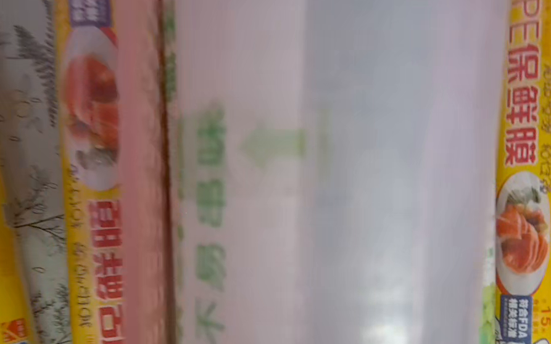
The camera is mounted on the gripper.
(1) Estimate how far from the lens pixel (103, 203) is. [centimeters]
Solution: 19.7 centimeters
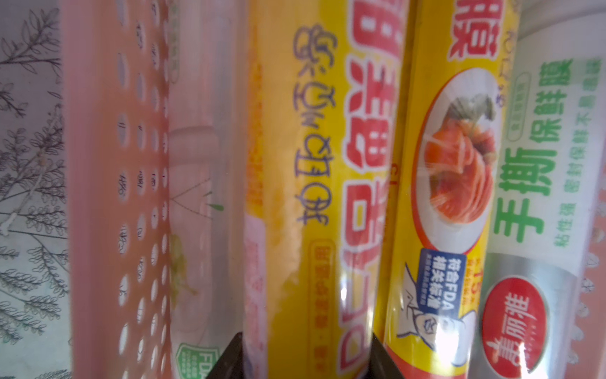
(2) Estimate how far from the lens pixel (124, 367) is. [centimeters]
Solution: 7.8 centimeters
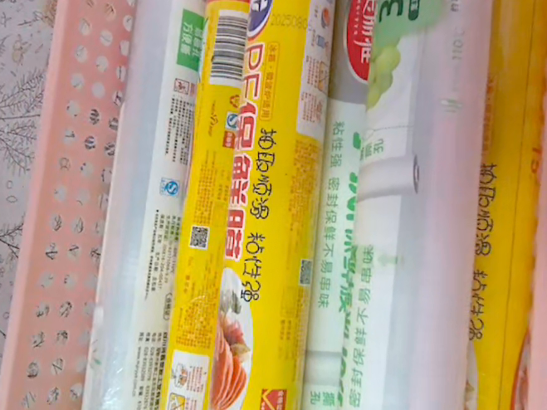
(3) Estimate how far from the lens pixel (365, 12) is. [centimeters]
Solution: 26.4 centimeters
